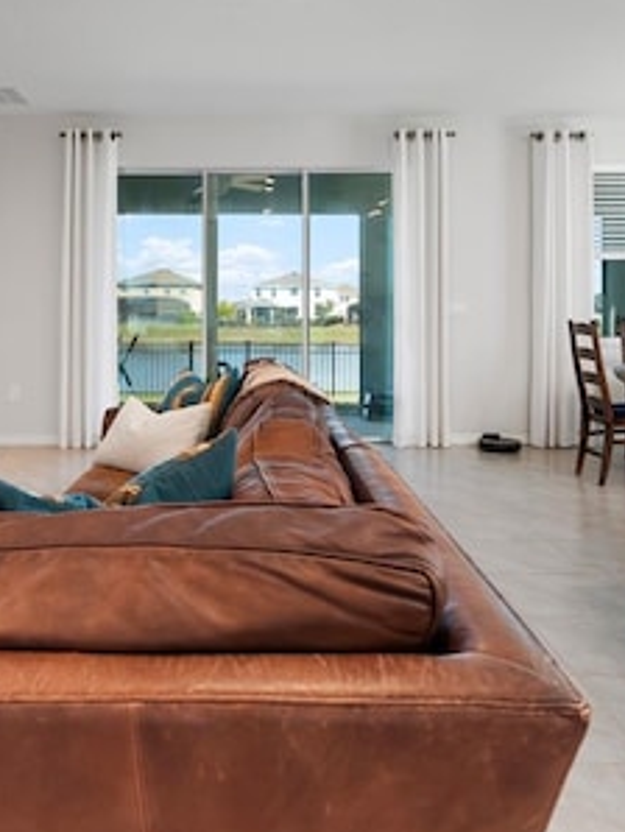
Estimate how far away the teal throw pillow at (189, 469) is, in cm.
131.7
